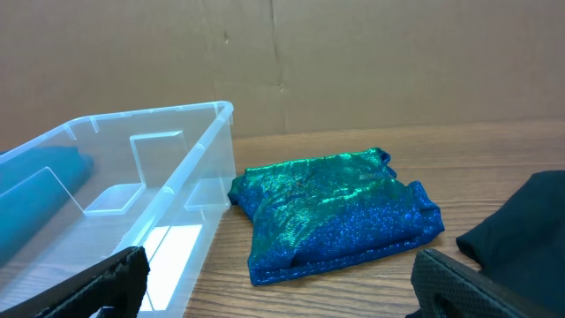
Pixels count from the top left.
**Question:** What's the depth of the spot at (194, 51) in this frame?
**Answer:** 59.6cm

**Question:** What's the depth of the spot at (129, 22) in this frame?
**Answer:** 58.6cm

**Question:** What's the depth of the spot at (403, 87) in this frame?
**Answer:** 56.9cm

